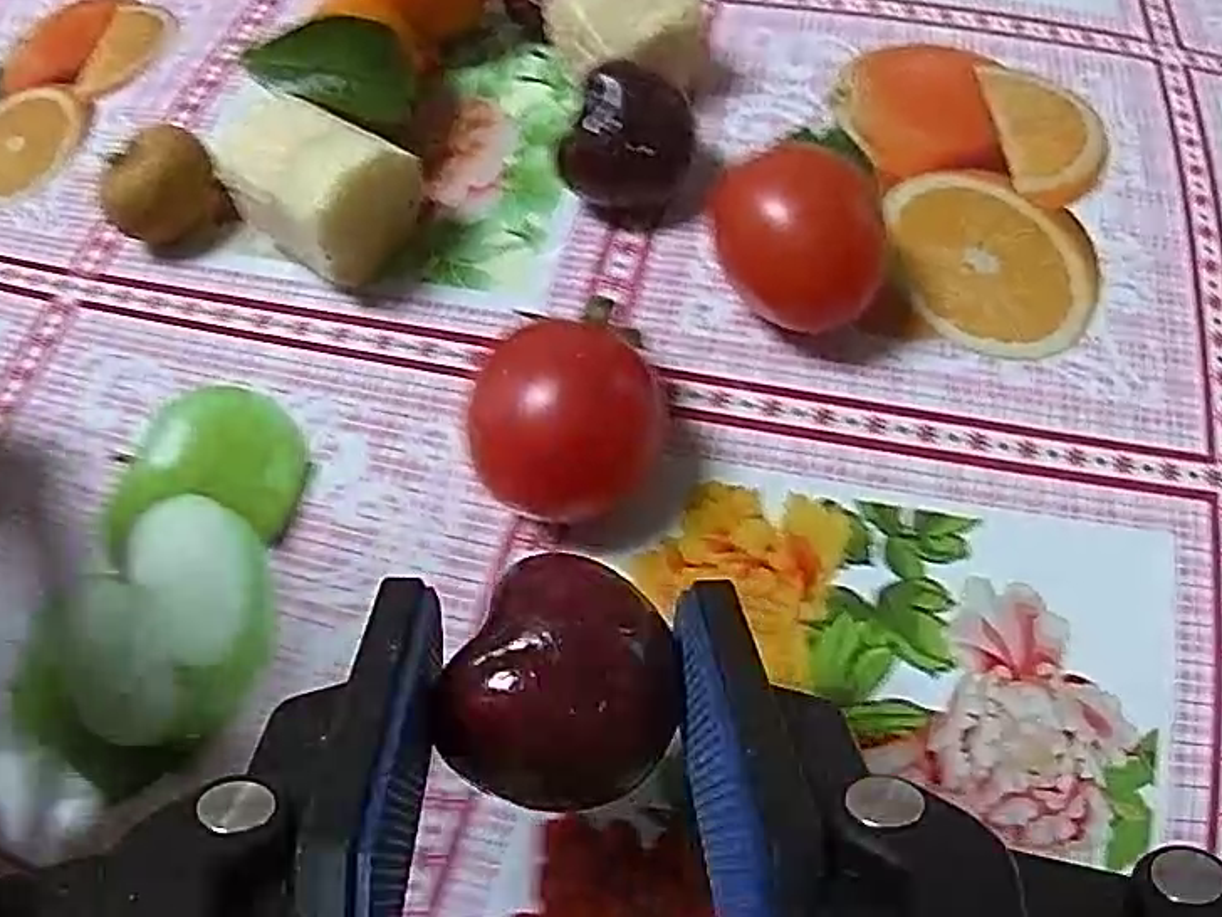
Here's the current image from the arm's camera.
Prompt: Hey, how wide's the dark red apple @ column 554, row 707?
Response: 25 mm

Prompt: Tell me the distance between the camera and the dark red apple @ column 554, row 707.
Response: 107 mm

